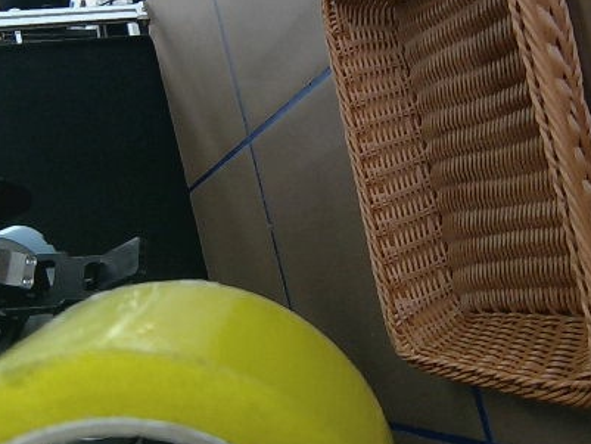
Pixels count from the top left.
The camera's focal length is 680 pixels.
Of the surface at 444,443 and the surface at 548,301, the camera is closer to the surface at 548,301.
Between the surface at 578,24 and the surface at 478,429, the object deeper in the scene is the surface at 478,429.
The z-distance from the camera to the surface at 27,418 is 107 millimetres.
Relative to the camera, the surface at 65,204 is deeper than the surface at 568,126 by 912 millimetres.
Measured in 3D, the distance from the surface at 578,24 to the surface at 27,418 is 422 millimetres.
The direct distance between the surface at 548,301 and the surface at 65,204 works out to 1030 millimetres.
